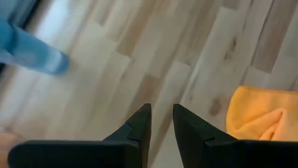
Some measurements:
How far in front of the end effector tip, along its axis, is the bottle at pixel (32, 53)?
153 mm.

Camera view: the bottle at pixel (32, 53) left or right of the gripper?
Left.

